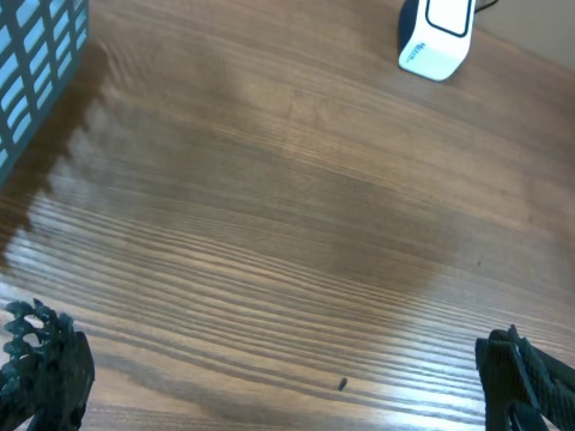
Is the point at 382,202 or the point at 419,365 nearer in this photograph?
the point at 419,365

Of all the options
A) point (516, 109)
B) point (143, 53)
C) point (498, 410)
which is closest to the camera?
point (498, 410)

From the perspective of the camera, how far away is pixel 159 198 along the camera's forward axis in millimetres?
371

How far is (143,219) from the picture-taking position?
358mm

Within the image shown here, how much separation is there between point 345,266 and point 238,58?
27.8 cm

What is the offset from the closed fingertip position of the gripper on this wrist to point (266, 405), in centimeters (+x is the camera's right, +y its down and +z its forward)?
(-1.8, 12.9, 23.8)

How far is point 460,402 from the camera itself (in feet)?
1.29

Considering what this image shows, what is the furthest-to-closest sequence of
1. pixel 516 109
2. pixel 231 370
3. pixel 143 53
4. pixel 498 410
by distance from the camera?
1. pixel 516 109
2. pixel 143 53
3. pixel 231 370
4. pixel 498 410

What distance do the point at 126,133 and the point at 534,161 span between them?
22.58 inches

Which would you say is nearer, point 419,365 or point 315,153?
point 419,365

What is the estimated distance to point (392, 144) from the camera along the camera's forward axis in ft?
1.64

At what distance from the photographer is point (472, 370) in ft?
1.35

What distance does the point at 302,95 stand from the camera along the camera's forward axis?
0.48m

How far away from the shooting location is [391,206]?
0.46 meters

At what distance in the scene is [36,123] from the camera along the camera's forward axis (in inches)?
12.88

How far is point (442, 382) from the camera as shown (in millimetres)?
396

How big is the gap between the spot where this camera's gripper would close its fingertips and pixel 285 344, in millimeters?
276

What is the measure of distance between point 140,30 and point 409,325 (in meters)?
0.44

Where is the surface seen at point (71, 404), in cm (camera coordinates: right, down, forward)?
(-4.9, 4.2, 8.7)

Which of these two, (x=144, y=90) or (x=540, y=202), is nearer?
(x=144, y=90)

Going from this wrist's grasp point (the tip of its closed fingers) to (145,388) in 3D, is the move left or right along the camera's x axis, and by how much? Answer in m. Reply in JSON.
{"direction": "left", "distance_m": 0.113}

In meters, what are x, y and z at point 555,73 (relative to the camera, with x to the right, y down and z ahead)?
(0.494, -0.262, 0.707)

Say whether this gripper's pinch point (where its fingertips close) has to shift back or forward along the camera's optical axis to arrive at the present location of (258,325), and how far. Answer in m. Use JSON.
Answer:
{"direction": "forward", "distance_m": 0.261}

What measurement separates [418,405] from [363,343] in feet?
0.27

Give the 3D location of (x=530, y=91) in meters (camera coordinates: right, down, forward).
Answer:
(0.413, -0.211, 0.654)

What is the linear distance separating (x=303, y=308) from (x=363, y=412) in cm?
11.0

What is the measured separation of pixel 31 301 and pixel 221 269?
0.15 meters
